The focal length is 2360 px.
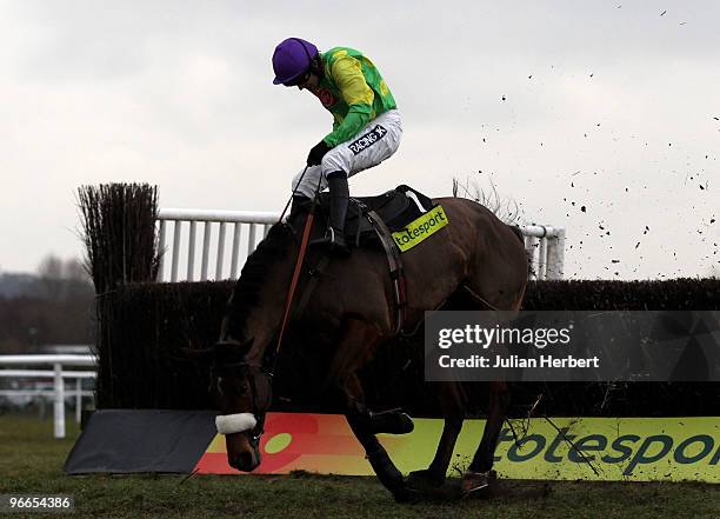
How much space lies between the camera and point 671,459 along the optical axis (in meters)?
14.2

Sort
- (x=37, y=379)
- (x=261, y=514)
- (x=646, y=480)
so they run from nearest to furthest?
(x=261, y=514) < (x=646, y=480) < (x=37, y=379)

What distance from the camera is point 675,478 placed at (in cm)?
1396

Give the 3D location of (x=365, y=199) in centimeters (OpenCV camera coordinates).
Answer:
(3, -34, 1321)

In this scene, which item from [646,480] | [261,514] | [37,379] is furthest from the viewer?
[37,379]

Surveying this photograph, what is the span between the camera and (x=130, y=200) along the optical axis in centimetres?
1762

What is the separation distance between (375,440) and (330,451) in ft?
9.78

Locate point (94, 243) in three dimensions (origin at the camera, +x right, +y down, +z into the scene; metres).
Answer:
(-1.99, -0.12, 17.67)

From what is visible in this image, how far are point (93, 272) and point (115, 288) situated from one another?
0.34 metres

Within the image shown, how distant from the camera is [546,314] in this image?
15.6m

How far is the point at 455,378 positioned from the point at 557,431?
146 centimetres

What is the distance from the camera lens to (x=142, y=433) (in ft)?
53.1

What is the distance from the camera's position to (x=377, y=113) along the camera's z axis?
44.1 ft

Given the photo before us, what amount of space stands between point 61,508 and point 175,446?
13.1ft

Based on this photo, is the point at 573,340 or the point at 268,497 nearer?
the point at 268,497

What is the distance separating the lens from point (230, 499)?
12.6 meters

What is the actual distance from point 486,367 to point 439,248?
1277mm

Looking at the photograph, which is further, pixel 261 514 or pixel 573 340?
pixel 573 340

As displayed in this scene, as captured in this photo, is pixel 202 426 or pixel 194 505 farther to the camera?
pixel 202 426

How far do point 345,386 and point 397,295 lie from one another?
92cm

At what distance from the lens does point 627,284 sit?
1552 centimetres

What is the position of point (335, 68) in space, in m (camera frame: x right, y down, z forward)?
(-0.13, -1.02, 12.68)

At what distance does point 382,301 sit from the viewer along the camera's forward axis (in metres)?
12.4
